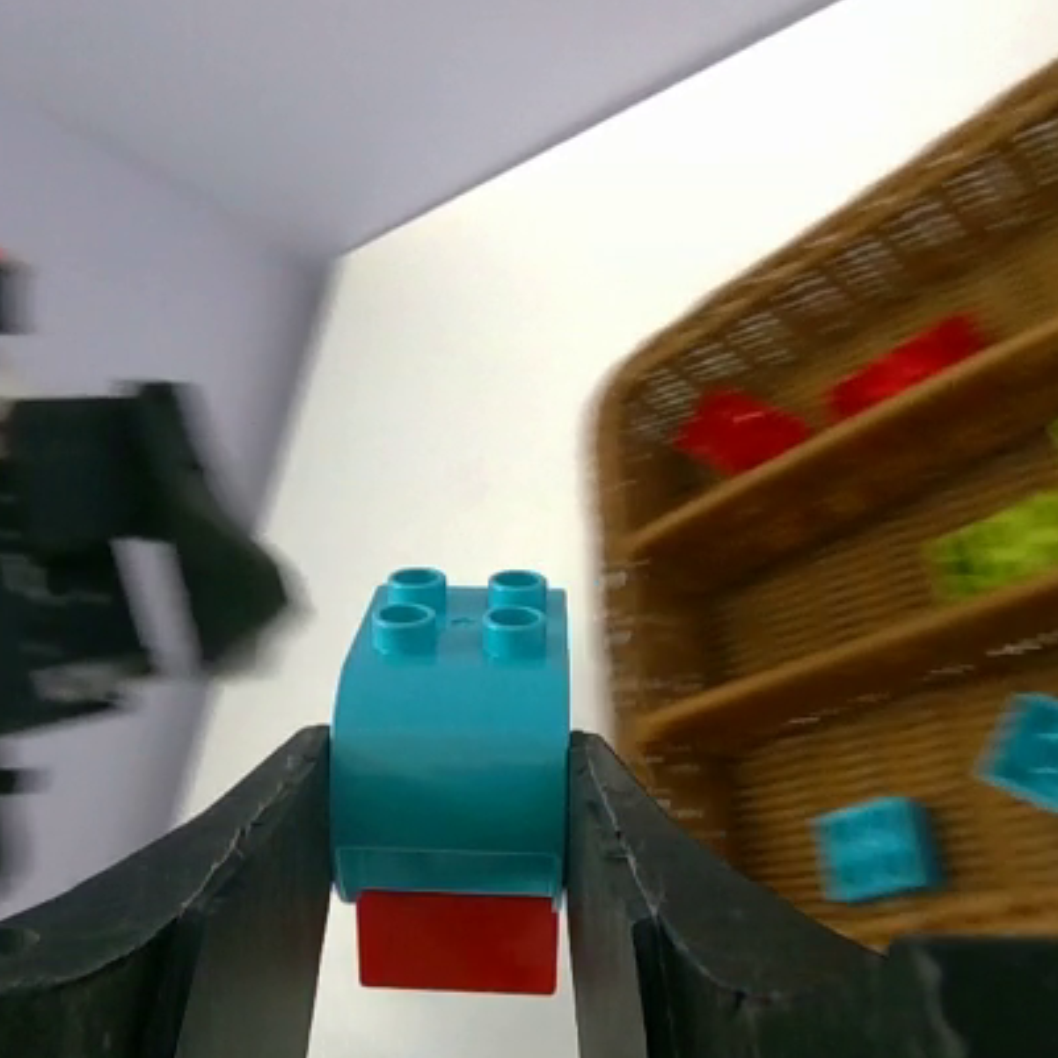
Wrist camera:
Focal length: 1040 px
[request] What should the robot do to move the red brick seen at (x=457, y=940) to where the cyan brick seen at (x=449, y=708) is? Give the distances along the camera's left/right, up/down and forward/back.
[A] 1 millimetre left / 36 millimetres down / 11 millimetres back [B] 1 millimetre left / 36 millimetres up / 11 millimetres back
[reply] B
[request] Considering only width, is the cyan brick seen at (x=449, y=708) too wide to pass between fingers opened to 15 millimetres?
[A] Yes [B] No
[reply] A
